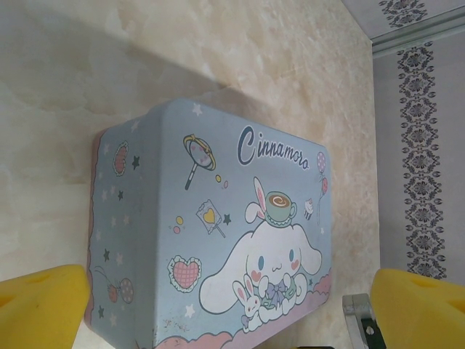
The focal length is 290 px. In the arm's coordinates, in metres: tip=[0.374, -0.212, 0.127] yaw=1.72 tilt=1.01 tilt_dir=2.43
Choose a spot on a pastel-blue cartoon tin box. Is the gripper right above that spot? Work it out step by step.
Pastel-blue cartoon tin box: at (211, 225)
Where the gripper would land: (153, 265)
Gap right in the image ≈ 0.027 m
Gap up in the image ≈ 0.016 m
Image right, in the arm's axes = (cos(yaw), sin(yaw)) = (cos(1.72), sin(1.72)) = (-0.149, 0.989)
Image up, in the arm's axes = (-sin(yaw), cos(yaw)) = (-0.989, -0.149)
Move = gap right × image right + gap up × image up = 0.027 × (-0.149, 0.989) + 0.016 × (-0.989, -0.149) = (-0.020, 0.024) m
New position = tip + move = (0.374, -0.212) + (-0.020, 0.024) = (0.354, -0.188) m
Length of the move = √((-0.020)² + 0.024²) = 0.031 m
Lined up (within 0.02 m)? 0.031 ≥ 0.02, so no
